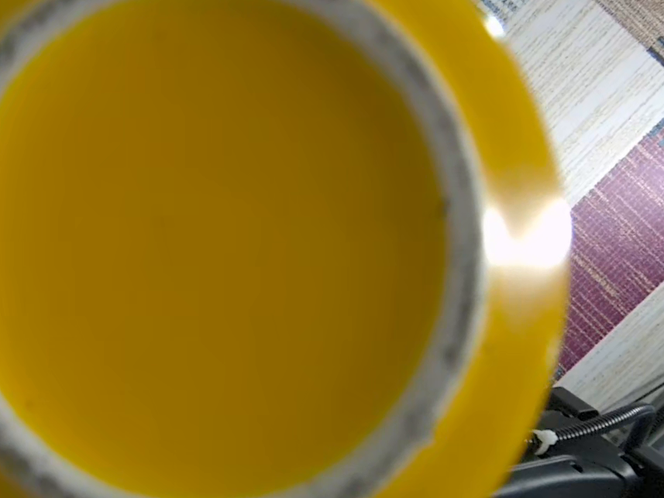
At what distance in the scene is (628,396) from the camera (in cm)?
79.9

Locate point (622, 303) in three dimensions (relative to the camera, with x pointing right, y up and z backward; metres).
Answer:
(0.325, -0.065, -0.789)

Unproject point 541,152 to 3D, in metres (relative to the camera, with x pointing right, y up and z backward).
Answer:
(0.020, 0.009, -0.065)

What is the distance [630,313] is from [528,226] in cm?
79.8

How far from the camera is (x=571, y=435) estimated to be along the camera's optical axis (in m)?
0.438

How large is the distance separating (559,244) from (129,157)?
46 millimetres

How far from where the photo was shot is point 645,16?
2.522 feet

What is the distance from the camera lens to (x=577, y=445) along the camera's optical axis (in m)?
0.443

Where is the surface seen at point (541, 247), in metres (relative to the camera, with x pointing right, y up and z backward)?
(0.020, 0.000, -0.064)

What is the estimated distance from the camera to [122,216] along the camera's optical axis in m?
0.047

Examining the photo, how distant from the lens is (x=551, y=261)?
65 mm

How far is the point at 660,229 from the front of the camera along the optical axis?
2.596 feet

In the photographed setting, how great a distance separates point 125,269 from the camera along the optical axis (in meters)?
0.047

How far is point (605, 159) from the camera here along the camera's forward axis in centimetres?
77.2
